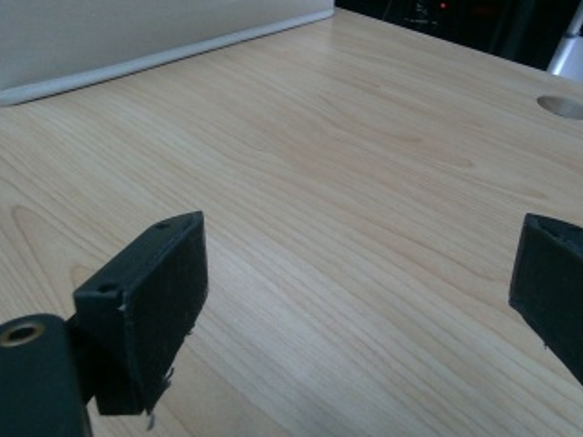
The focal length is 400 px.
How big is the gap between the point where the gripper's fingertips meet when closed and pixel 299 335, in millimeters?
66

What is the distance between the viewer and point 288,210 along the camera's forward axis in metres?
0.220

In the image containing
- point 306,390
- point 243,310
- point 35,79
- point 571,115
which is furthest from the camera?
point 571,115

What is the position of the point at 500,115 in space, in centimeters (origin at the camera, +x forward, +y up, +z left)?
(32.5, 8.8, -17.9)

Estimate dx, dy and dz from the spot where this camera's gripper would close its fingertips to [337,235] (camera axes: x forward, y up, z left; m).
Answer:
(0.095, -0.003, -0.008)

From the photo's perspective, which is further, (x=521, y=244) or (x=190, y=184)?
(x=190, y=184)

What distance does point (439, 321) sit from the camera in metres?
0.169

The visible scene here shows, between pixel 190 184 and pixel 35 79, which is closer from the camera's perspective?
pixel 190 184

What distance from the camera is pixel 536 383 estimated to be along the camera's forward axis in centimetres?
14.8

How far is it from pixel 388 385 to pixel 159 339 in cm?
10.1

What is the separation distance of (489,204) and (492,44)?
62.65 inches

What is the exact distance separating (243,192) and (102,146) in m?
0.100

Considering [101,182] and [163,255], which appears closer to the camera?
[163,255]

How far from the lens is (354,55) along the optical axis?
1.344 feet

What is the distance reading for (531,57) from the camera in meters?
1.660

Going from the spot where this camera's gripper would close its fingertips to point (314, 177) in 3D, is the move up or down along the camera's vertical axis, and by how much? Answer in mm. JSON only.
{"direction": "up", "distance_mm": 32}

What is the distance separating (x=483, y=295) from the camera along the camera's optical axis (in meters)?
0.180

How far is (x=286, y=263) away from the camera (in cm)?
19.1

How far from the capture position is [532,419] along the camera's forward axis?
138 millimetres

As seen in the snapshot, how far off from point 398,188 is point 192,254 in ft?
0.572

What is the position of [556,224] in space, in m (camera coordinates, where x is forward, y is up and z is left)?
(0.082, -0.001, -0.058)

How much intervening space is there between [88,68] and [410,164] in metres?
0.265

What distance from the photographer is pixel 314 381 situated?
14.7 cm

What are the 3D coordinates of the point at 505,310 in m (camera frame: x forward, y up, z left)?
(0.174, -0.042, -0.098)

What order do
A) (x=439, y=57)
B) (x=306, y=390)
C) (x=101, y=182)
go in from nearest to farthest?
(x=306, y=390) → (x=101, y=182) → (x=439, y=57)

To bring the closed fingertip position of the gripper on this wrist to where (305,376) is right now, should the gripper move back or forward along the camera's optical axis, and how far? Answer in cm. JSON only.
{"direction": "forward", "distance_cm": 3.7}

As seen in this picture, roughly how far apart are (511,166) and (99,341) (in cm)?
27.7
